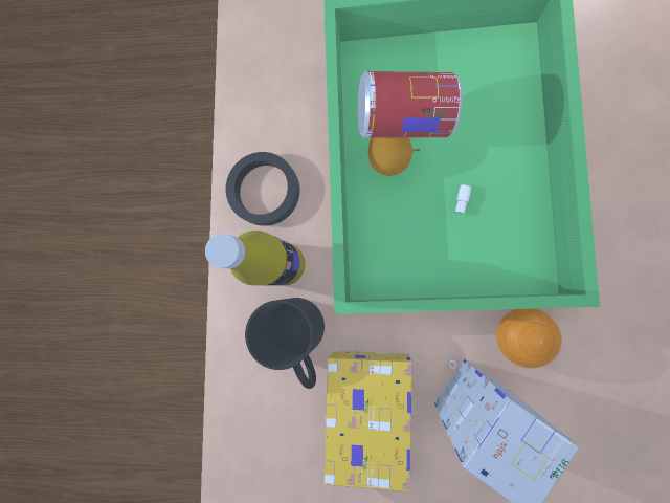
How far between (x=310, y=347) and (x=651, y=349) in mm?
432

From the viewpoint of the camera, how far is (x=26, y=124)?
5.066 ft

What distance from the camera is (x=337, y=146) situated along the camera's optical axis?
1.680 ft

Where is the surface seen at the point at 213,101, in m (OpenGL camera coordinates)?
(-0.434, 0.534, -1.468)

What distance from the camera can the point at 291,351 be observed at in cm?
56.9

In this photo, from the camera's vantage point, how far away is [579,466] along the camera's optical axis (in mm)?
520

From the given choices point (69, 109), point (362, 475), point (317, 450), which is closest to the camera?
point (362, 475)

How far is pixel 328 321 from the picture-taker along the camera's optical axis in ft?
1.872

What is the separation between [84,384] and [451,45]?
1.538 m

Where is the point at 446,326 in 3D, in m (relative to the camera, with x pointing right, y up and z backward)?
(0.149, -0.100, -0.552)

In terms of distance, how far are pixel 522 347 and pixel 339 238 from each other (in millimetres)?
249

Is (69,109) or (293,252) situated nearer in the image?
(293,252)

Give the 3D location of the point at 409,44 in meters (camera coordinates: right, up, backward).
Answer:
(0.106, 0.294, -0.587)

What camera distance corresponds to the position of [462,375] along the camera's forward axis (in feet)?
1.675

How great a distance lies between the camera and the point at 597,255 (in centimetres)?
53.9

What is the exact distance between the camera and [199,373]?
1.392 meters

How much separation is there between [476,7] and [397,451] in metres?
0.564

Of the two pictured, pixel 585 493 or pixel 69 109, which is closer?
pixel 585 493

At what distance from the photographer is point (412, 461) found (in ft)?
1.782

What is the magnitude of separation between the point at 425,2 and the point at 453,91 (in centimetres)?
15.1

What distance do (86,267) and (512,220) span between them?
4.770 feet

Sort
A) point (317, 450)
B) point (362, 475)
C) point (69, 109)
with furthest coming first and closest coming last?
point (69, 109)
point (317, 450)
point (362, 475)
